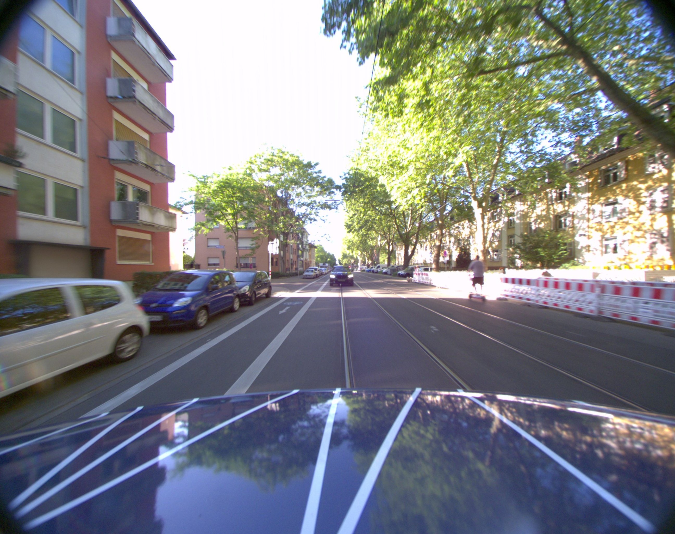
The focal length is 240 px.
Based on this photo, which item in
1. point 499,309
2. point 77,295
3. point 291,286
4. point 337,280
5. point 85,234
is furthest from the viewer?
point 291,286

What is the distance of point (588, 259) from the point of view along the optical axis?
2117 centimetres

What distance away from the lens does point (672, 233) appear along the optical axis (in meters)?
15.8

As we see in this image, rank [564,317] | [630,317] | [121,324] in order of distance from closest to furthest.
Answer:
[121,324], [630,317], [564,317]

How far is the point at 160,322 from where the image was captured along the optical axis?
218 inches

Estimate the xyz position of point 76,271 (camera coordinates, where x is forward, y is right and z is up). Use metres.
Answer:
(9.63, -10.64, -0.07)

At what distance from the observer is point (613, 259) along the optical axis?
1920 cm

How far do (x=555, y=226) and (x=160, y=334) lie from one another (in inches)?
1326

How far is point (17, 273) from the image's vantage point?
24.8 ft

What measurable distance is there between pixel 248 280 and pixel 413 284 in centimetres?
1576

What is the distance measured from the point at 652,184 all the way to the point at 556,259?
24.8 ft

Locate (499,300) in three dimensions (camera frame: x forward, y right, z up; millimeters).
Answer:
(10862, 7356, -1407)

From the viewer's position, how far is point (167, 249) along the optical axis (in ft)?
47.0

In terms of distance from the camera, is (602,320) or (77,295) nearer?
(77,295)

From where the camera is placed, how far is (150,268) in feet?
42.8

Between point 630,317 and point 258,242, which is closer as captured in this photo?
point 630,317

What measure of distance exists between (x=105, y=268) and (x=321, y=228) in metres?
28.6

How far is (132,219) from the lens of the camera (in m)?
10.7

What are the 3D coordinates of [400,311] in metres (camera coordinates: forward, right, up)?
(8.97, 2.34, -1.57)

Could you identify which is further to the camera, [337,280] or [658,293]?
[337,280]

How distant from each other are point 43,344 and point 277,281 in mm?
26288

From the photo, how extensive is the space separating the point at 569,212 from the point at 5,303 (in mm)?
34376

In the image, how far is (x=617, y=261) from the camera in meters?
19.0
